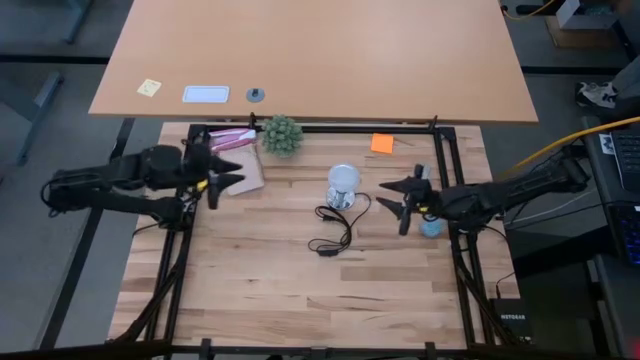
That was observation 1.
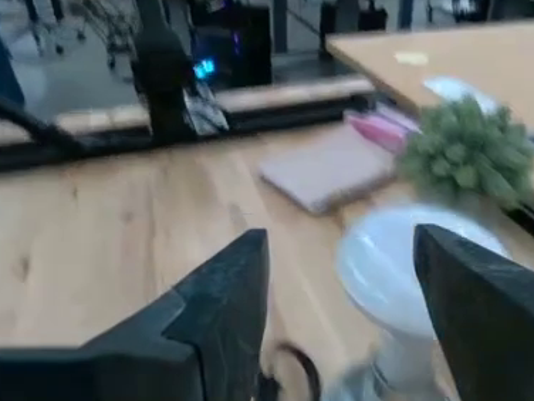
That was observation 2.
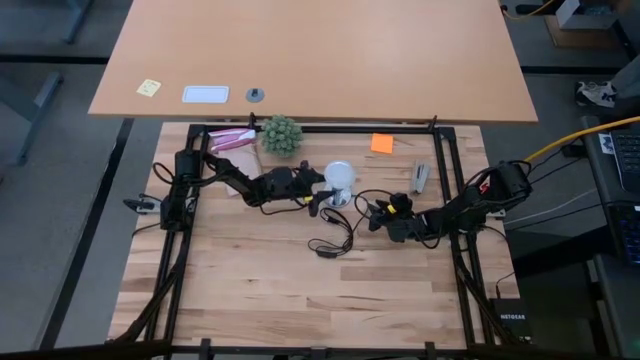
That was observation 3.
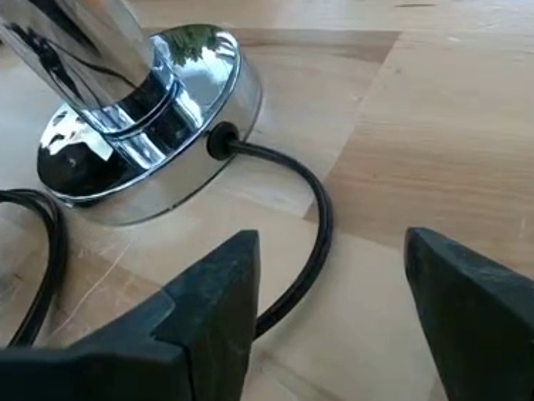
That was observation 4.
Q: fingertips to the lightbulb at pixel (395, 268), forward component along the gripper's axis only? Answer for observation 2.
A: 10.6 centimeters
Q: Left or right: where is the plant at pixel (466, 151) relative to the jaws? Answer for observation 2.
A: right
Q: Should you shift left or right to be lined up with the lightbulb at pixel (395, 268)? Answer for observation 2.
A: right
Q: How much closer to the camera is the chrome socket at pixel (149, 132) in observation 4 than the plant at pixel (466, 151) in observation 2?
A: 29.0 centimeters
